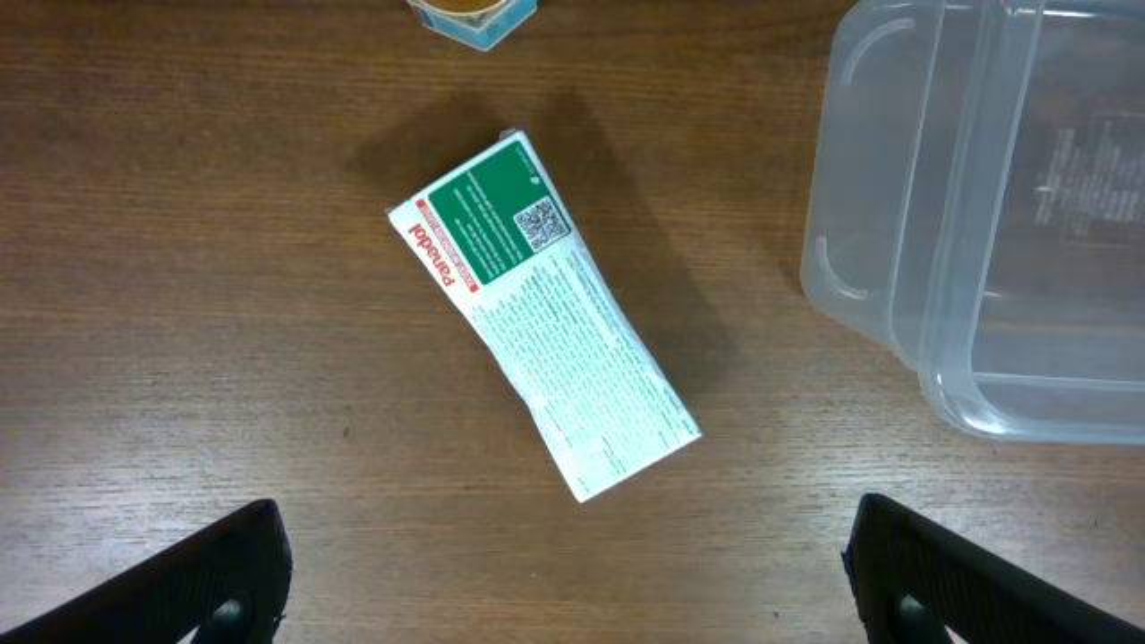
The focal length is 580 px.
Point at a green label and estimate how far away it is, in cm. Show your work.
Location: (498, 211)
Edges: (472, 167), (528, 258)
Apparent size = √((528 - 472)² + (258 - 167)²) = 107 px
Physical size ≈ 3.4 cm
Distance = focal length · physical size / apparent size = 580 · 3.4 / 107 = 18.4 cm
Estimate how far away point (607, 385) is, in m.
0.197
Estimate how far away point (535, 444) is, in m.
0.234
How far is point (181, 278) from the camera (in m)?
0.212
